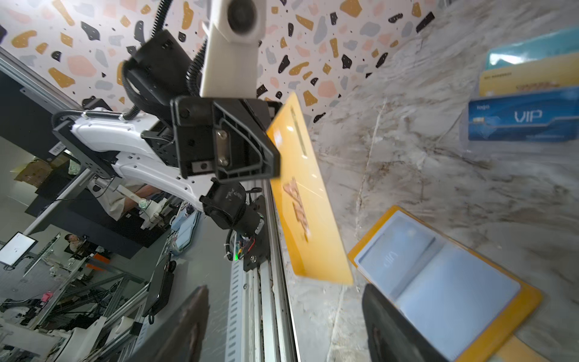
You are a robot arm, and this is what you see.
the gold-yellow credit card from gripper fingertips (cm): 4.5
